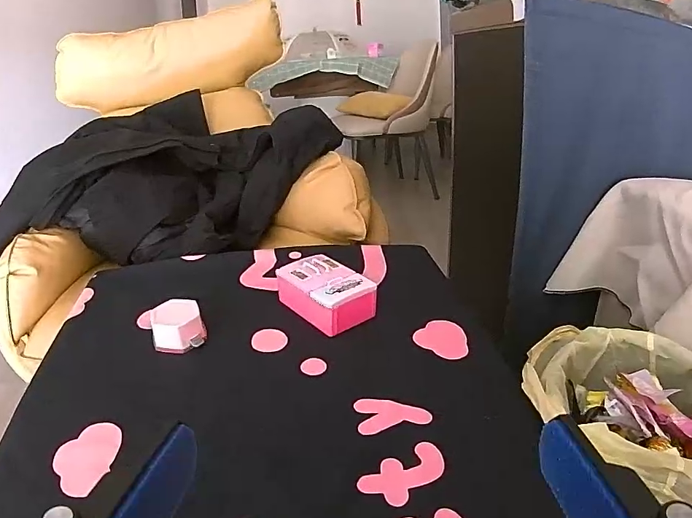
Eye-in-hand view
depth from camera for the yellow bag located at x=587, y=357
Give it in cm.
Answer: I'd say 46.5 centimetres.
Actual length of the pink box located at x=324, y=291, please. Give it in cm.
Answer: That's around 12.6 centimetres.
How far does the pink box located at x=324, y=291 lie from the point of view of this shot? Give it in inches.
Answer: Its depth is about 19.7 inches.
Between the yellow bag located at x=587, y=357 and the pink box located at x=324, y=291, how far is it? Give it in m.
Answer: About 0.310 metres, straight-line.
